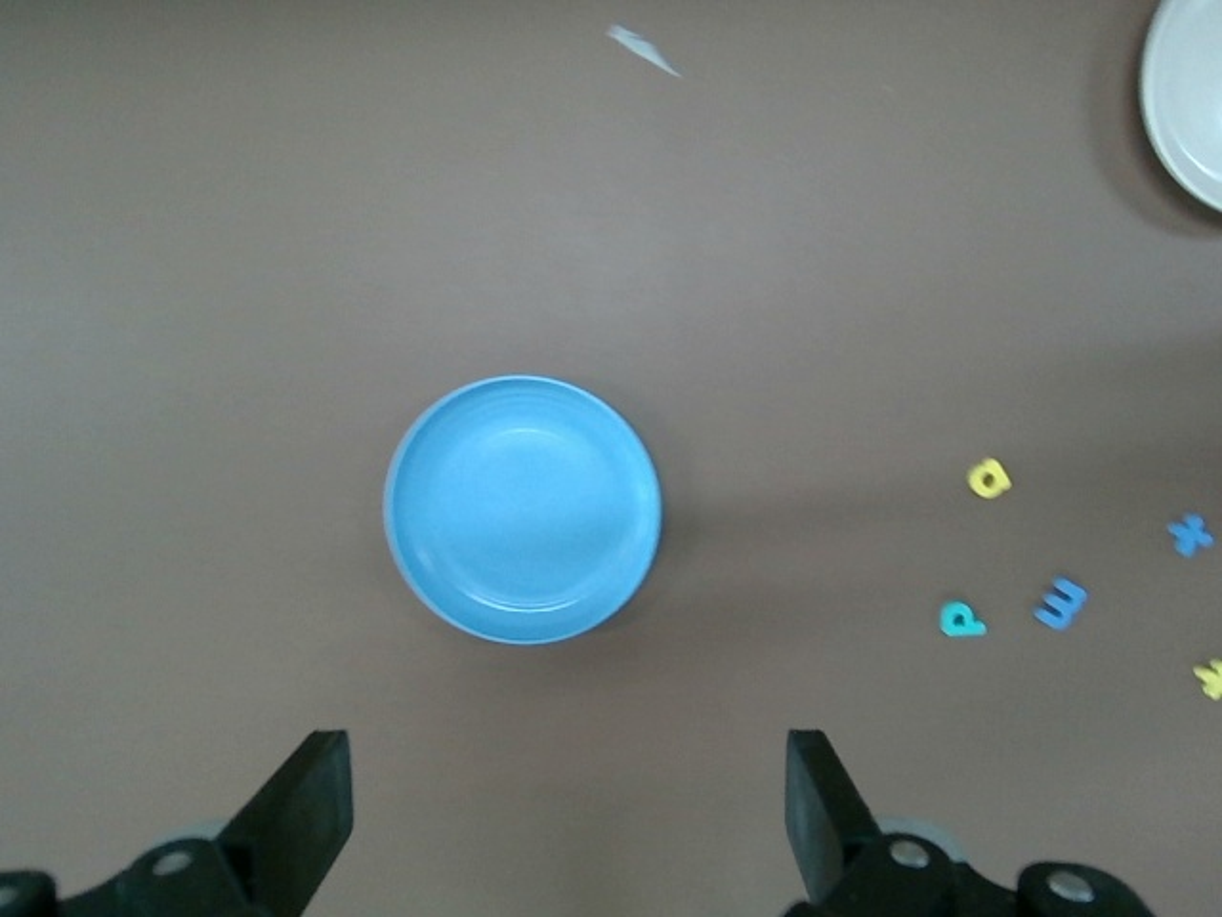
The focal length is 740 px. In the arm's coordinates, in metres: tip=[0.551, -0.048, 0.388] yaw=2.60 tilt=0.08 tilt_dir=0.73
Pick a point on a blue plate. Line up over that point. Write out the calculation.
Blue plate: at (524, 495)
Spot straight below the gripper: (614, 468)
Error right in the picture ≈ -0.068 m
Error up in the picture ≈ -0.020 m
Picture right, in the arm's axes = (cos(yaw), sin(yaw)) = (cos(2.60), sin(2.60)) = (-0.857, 0.516)
Picture up, in the arm's axes = (-sin(yaw), cos(yaw)) = (-0.516, -0.857)
Move = error right × picture right + error up × picture up = -0.068 × (-0.857, 0.516) + (-0.020) × (-0.516, -0.857) = (0.069, -0.018) m
Goal = tip + move = (0.551, -0.048) + (0.069, -0.018) = (0.620, -0.066) m
Distance to move = √(0.069² + (-0.018)²) = 0.071 m
Lined up to begin with (within 0.02 m)? 0.071 ≥ 0.02, so no
